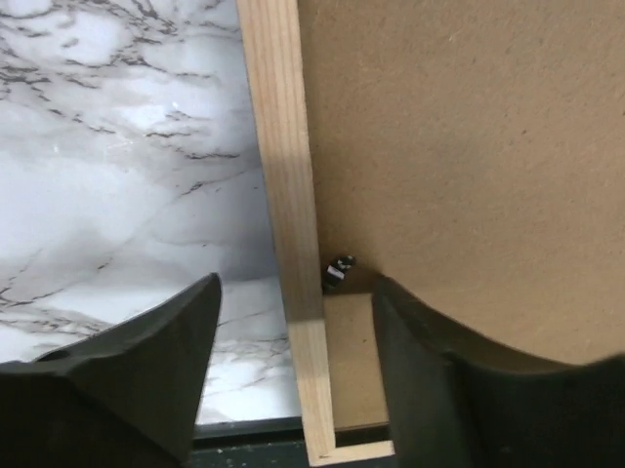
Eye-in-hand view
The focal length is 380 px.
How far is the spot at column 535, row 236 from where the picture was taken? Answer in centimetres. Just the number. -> 16.0
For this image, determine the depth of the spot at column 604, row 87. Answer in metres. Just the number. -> 0.130
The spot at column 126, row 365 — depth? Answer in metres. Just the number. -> 0.073
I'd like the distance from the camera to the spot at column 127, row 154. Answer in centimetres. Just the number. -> 12.7
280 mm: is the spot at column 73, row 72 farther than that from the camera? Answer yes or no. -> no
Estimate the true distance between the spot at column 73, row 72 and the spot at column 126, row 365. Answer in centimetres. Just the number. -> 9.0
